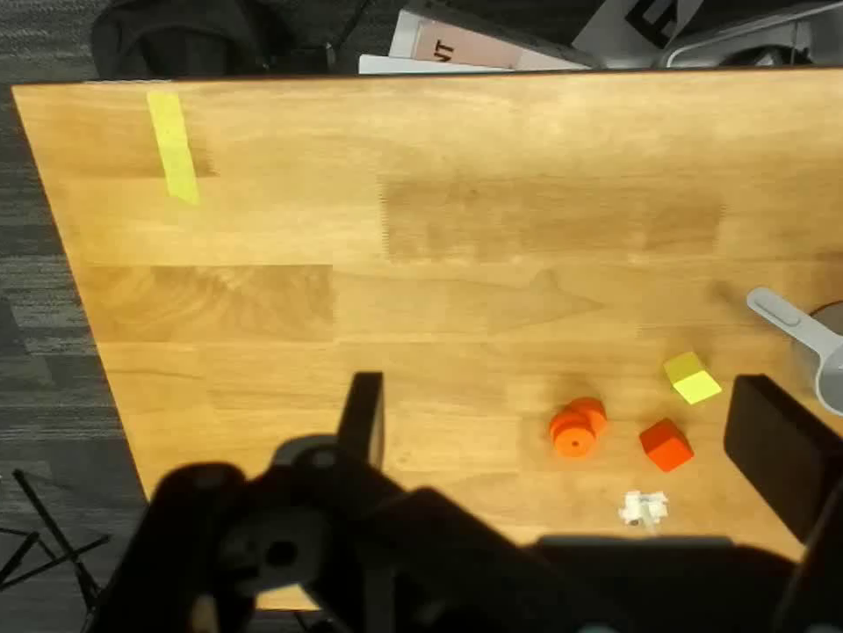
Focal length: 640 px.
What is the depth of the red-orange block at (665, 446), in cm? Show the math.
Physical size ≈ 4.1 cm
Edges: (653, 426), (678, 466)
Size in the image = √((678 − 653)² + (466 − 426)²) = 47 px
Depth = focal length × physical size / size in the image = 640 × 4.1 / 47 = 55.8 cm
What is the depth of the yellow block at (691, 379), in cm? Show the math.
Physical size ≈ 4.2 cm
Edges: (675, 357), (705, 398)
Size in the image = √((705 − 675)² + (398 − 357)²) = 51 px
Depth = focal length × physical size / size in the image = 640 × 4.2 / 51 = 52.7 cm
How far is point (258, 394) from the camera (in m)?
0.613
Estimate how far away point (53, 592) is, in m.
2.005
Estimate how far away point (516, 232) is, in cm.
52.4
